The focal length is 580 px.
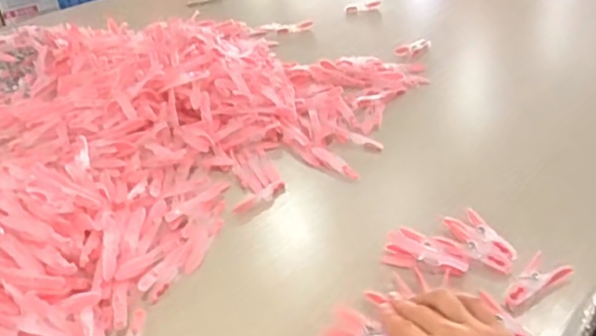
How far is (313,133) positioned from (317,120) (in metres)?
0.029

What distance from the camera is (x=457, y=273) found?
53.2 cm

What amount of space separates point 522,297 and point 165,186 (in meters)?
0.385

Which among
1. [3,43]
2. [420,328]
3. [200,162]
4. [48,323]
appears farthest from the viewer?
[3,43]

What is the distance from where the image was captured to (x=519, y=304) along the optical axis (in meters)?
0.501

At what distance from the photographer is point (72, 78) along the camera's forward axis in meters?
0.867

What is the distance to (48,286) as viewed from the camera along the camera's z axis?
1.693 feet

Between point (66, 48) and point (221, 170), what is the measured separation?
1.320ft

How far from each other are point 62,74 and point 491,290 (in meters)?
0.698

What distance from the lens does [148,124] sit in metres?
0.752

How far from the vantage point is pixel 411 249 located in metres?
0.550

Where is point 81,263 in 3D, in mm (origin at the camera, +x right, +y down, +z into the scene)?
(-196, 86, 539)

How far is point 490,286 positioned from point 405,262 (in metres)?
0.080

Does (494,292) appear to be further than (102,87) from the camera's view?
No

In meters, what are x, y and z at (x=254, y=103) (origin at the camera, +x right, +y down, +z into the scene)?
(-0.057, -0.086, 0.773)

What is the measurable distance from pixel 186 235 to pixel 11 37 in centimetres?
60.6

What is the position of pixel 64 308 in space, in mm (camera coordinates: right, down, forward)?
(-195, 117, 500)

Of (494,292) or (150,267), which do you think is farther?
(150,267)

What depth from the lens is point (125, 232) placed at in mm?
569

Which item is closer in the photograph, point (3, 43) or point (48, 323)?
point (48, 323)

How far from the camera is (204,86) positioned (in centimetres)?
79.8

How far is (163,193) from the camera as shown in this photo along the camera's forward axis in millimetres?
643

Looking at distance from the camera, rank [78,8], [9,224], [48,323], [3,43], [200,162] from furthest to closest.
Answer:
[78,8], [3,43], [200,162], [9,224], [48,323]
